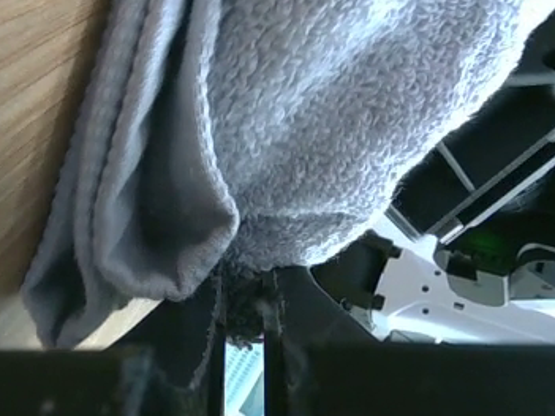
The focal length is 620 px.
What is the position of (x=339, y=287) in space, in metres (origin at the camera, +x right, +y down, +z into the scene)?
(0.053, 0.068, 0.547)

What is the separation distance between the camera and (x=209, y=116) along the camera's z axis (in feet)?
0.329

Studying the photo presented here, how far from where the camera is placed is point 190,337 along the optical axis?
0.081m

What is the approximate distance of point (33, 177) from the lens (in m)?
0.089

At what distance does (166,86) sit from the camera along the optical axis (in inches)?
3.76

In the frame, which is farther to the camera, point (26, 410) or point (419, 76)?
point (419, 76)

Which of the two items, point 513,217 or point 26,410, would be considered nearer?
point 26,410

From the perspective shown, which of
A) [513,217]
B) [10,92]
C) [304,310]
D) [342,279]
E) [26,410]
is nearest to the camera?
[26,410]

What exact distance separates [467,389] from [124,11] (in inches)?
2.76

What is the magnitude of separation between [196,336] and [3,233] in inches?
1.25

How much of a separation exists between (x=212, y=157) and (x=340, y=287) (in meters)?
0.458

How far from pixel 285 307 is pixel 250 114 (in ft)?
0.104

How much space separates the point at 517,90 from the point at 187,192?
12.6 centimetres

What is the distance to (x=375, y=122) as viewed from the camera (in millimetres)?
112

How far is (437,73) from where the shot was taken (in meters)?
0.110

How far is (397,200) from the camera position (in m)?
0.198

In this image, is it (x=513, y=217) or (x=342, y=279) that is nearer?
(x=513, y=217)

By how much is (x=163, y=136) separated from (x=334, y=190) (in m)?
0.034

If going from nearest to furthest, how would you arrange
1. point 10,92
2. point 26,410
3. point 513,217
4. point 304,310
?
point 26,410 < point 10,92 < point 304,310 < point 513,217

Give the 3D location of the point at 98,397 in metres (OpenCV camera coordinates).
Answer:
(-0.009, 0.010, 0.032)

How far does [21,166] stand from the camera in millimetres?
83

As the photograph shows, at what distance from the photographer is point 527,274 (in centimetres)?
30.8

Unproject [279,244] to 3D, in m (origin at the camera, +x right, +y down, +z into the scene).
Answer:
(0.000, 0.007, 0.119)
